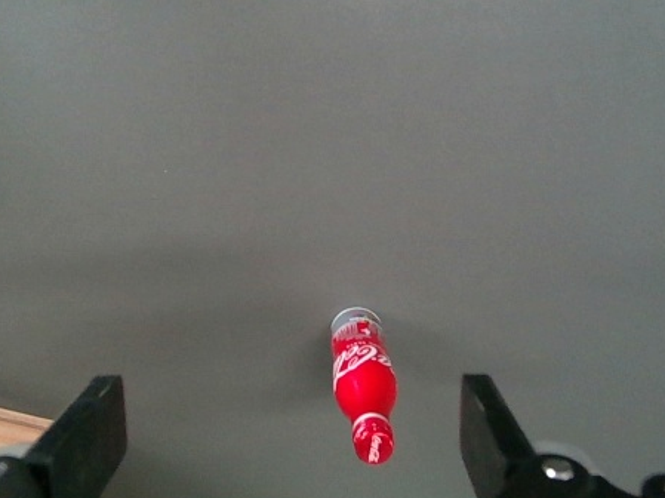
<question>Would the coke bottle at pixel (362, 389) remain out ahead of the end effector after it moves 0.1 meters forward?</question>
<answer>Yes.</answer>
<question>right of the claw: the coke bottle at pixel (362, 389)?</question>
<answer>Yes.</answer>
